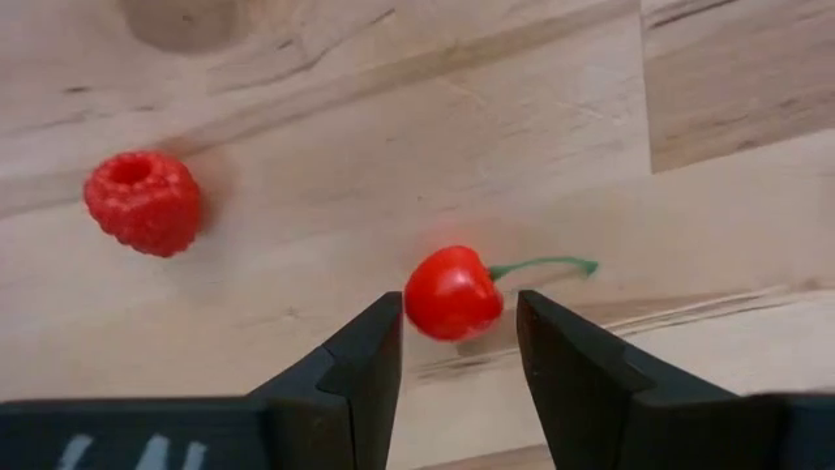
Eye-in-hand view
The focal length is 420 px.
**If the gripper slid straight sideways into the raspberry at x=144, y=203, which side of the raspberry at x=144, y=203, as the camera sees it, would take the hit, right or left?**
right

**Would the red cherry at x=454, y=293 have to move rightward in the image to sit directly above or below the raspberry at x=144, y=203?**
no

